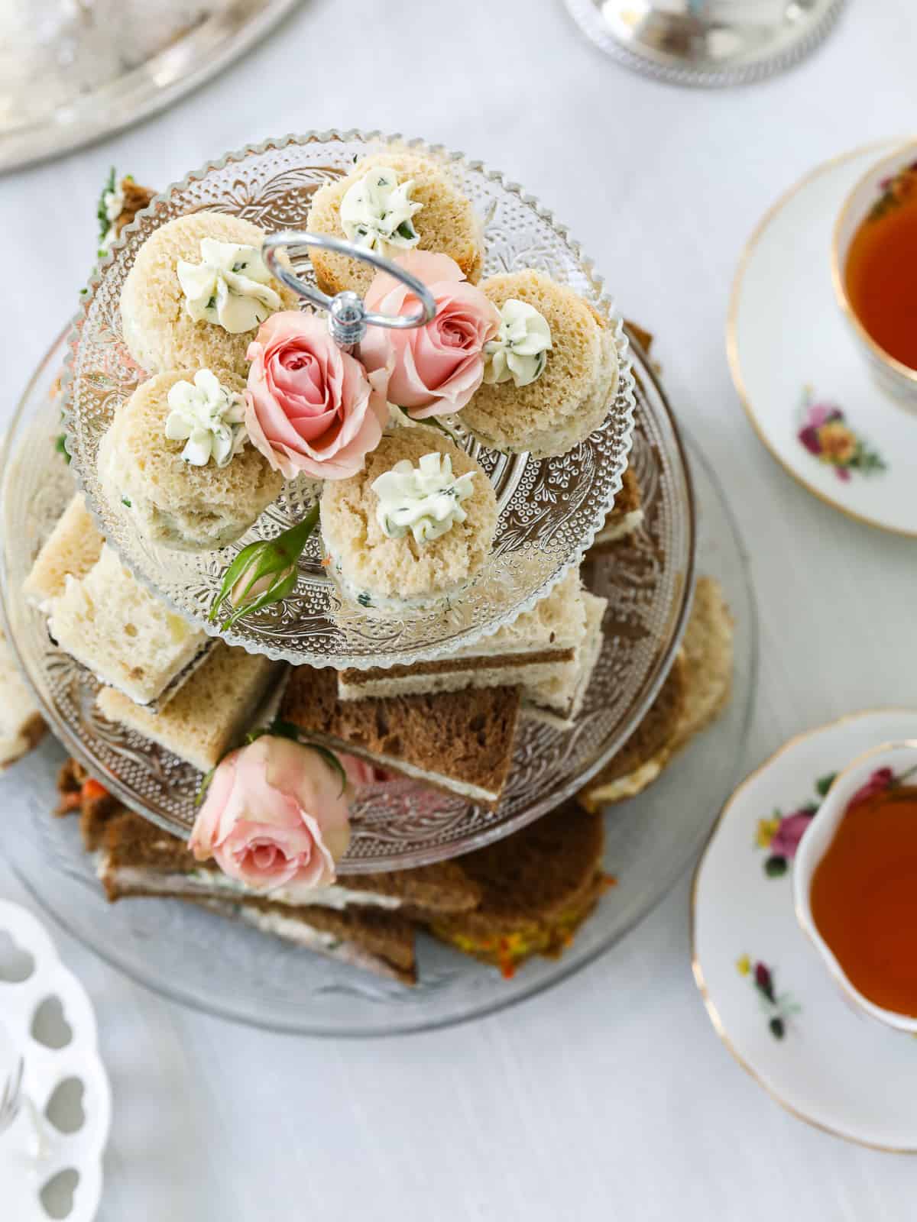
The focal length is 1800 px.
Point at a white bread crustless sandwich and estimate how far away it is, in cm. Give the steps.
Position in the image: (489, 654)
Edges: (340, 698), (584, 622)
Span in the image = √((584 - 340)² + (698 - 622)²) = 256 px
Physical span ≈ 8.0 cm
Distance from the camera = focal length · physical span / span in the image = 1800 · 8.0 / 256 = 56.2 cm
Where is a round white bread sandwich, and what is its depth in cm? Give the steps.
Position in the image: (547, 376)
Edges: (535, 456), (549, 278)
Span in the image = √((549 - 535)² + (456 - 278)²) = 179 px
Physical span ≈ 4.9 cm
Distance from the camera = focal length · physical span / span in the image = 1800 · 4.9 / 179 = 49.3 cm
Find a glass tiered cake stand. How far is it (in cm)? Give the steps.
Position in the image: (315, 604)
Edges: (28, 402), (670, 653)
Span in the image = √((670 - 28)² + (653 - 402)²) = 689 px
Physical span ≈ 21.4 cm
Distance from the camera = focal length · physical span / span in the image = 1800 · 21.4 / 689 = 55.9 cm
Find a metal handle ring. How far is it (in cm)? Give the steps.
Position in the image: (346, 302)
Edges: (262, 246), (423, 324)
Span in the image = √((423 - 262)² + (324 - 246)²) = 179 px
Physical span ≈ 4.6 cm
Distance from the camera = focal length · physical span / span in the image = 1800 · 4.6 / 179 = 46.3 cm
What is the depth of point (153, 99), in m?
0.733
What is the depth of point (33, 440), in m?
0.642
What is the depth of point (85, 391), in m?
0.525
